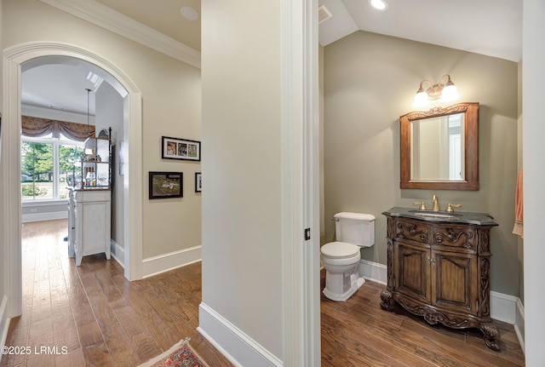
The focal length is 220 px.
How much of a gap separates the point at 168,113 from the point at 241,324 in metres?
2.71

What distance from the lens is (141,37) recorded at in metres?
2.71

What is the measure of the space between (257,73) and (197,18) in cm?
190

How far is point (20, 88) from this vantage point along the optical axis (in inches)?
77.1

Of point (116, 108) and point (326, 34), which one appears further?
point (116, 108)

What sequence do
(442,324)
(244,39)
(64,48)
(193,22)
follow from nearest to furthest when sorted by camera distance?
(244,39) → (442,324) → (64,48) → (193,22)

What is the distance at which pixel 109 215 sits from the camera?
11.1 ft

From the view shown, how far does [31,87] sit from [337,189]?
21.8ft

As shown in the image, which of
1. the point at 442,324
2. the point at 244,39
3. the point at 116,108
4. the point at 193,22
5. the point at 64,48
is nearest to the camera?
the point at 244,39

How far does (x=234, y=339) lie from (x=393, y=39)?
3.21 metres

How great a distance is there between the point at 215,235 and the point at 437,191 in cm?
218

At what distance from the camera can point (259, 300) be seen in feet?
4.33

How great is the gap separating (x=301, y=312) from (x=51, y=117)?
28.6ft

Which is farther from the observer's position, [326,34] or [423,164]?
[326,34]

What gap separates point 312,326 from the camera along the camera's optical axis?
3.68 ft

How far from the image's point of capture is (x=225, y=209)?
1.56 metres

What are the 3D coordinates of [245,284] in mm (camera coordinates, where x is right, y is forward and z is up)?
(-172, 1405, -651)

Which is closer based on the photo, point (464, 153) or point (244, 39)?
point (244, 39)

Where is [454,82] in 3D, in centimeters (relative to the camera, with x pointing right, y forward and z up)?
(172, 207, 96)

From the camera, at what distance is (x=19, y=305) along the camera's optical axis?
6.31ft

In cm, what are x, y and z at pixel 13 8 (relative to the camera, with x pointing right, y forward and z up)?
(-226, 191, 152)

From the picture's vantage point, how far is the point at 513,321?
70.5 inches

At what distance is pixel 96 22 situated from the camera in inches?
92.9
